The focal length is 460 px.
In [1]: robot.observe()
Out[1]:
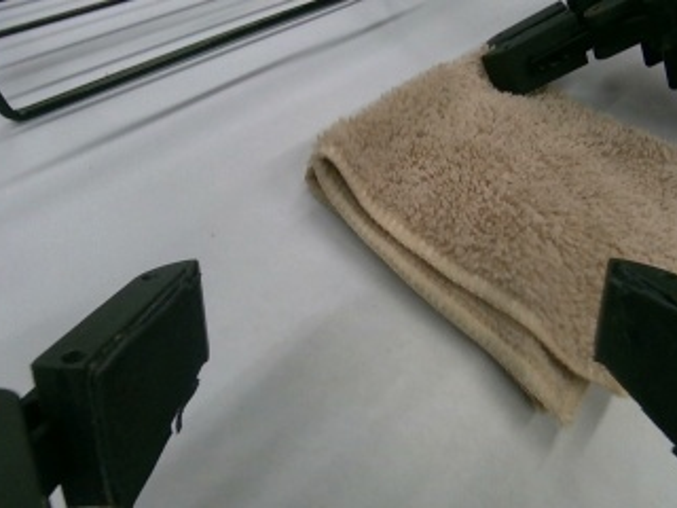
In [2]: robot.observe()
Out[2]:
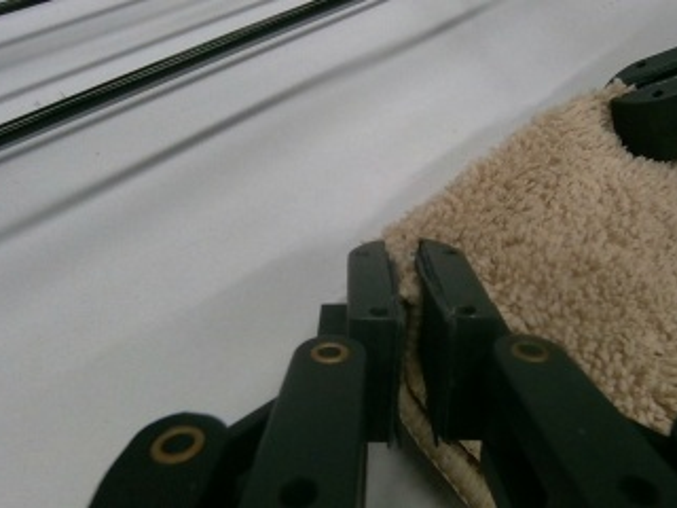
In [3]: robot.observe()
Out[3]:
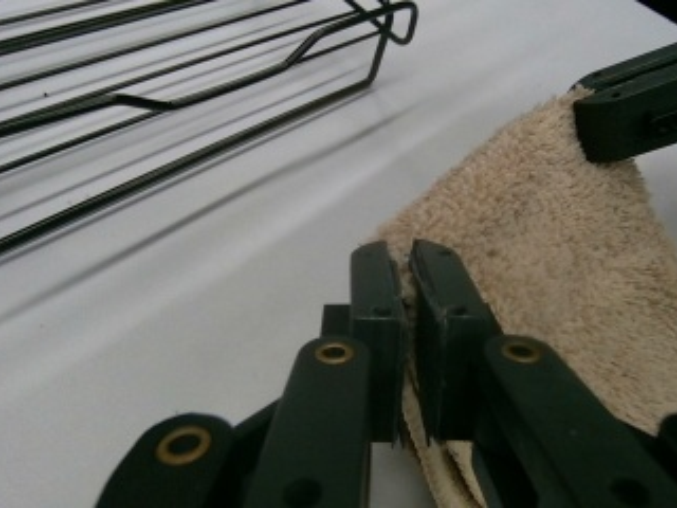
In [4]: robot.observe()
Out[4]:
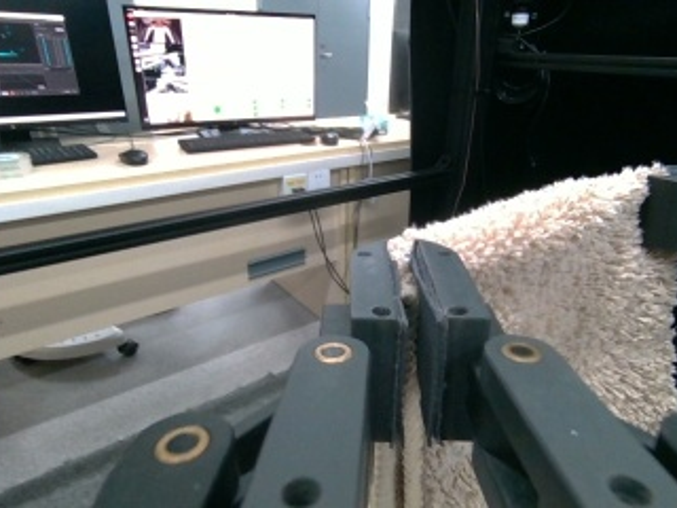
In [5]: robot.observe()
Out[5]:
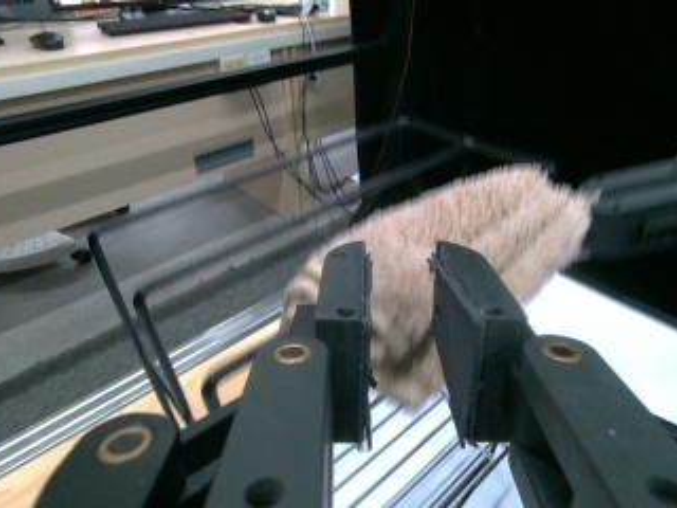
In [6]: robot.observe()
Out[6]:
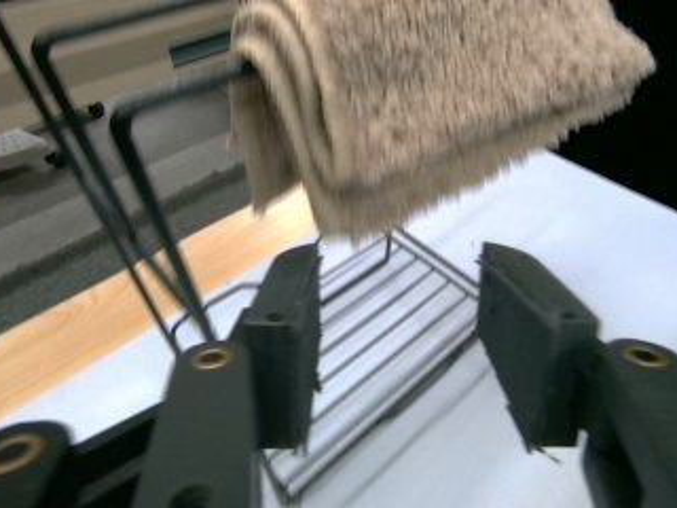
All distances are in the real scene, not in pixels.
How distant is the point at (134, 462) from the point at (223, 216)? around 1.381 metres
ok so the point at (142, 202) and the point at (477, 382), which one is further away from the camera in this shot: the point at (477, 382)
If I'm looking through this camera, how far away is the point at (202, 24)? around 1.327 metres
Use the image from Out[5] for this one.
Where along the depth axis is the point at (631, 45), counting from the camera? around 1.034 metres
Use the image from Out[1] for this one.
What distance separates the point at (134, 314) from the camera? around 0.073 metres
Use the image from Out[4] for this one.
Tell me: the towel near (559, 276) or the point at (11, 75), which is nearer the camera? the towel near (559, 276)
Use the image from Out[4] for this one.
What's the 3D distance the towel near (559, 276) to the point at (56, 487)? around 1.430 metres
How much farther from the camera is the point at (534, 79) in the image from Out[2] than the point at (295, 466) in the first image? 0.033 metres
